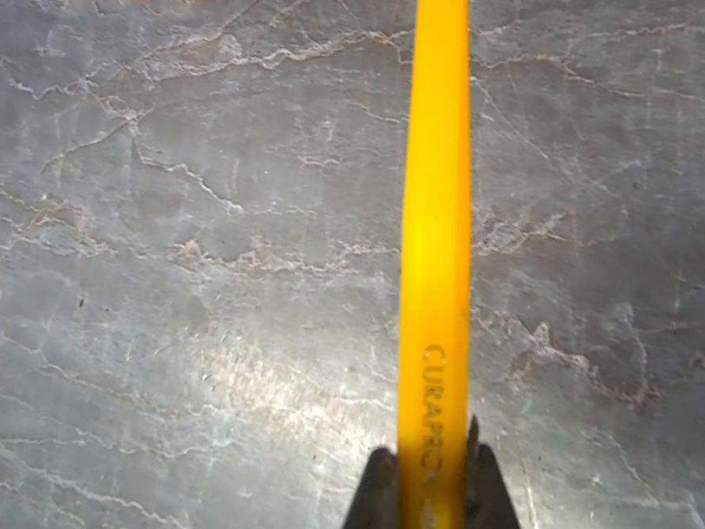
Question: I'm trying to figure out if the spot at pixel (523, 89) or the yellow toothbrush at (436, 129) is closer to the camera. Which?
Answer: yellow toothbrush at (436, 129)

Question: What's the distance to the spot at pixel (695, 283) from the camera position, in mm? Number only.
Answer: 148

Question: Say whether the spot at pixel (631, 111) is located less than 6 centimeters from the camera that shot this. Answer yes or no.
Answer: no

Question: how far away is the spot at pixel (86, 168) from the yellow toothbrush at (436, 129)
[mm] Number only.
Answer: 180

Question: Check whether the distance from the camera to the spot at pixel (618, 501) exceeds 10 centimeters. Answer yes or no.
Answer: yes

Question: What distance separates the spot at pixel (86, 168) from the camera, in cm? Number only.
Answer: 22.1

